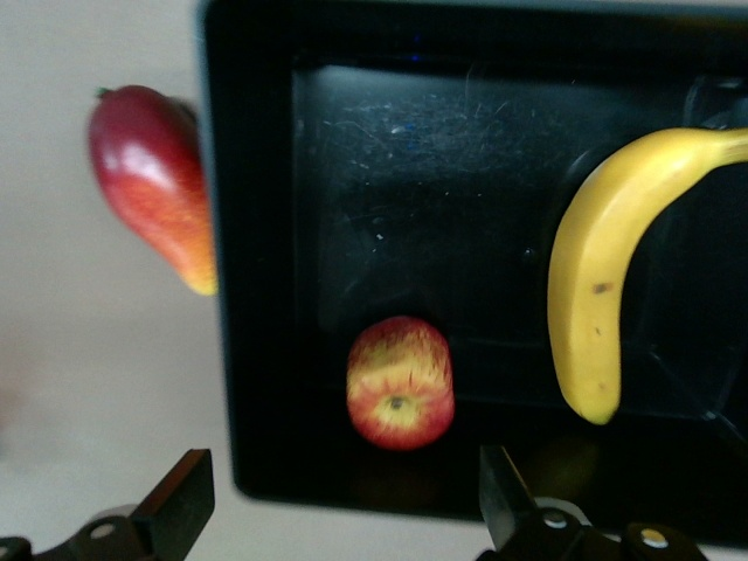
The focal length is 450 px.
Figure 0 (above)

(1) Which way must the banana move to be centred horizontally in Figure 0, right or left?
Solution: Left.
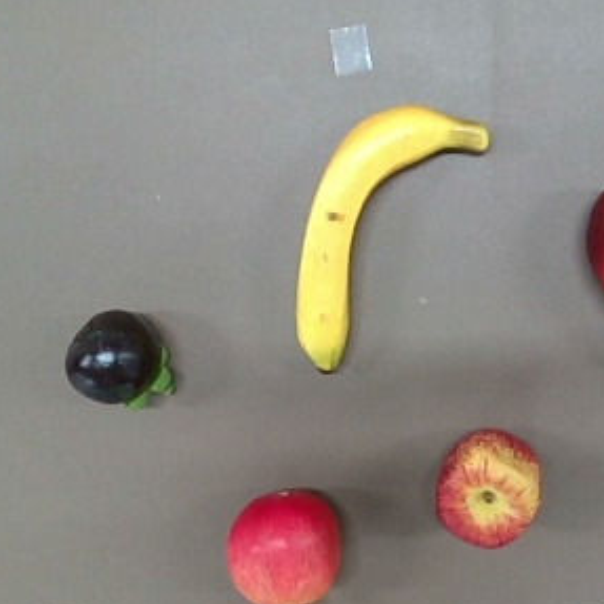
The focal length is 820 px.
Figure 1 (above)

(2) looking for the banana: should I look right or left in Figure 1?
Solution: Right.
